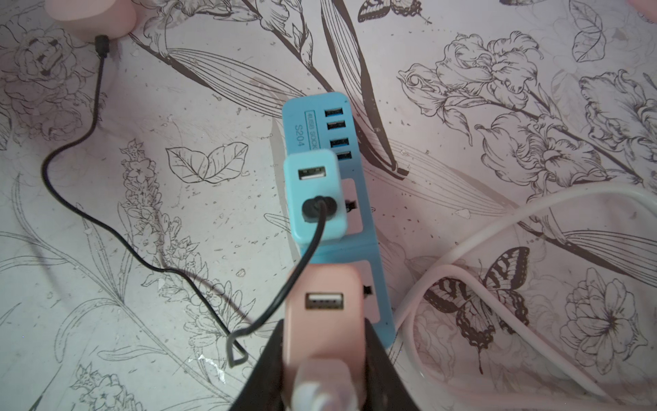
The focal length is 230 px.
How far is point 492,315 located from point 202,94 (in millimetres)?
278

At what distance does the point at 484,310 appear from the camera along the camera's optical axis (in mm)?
164

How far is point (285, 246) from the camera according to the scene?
0.173 meters

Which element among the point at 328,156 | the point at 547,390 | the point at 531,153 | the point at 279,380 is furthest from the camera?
the point at 531,153

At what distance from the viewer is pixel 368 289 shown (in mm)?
141

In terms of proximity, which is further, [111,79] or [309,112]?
[111,79]

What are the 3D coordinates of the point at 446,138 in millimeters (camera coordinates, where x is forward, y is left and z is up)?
(191, -102, 49)

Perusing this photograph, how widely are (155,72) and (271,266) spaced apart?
0.188 meters

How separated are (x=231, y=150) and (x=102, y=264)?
12.2cm

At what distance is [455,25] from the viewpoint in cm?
21.3

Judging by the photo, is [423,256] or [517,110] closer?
[423,256]

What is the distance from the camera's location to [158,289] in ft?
0.545

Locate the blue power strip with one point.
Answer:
[312,110]

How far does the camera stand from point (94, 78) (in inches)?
7.90

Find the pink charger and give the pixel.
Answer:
(323, 302)

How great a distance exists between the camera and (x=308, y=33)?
210 millimetres

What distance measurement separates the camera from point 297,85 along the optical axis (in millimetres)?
200

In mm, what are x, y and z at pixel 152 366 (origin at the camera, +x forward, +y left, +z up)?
(156, 115, -105)

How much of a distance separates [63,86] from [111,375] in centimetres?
22.2
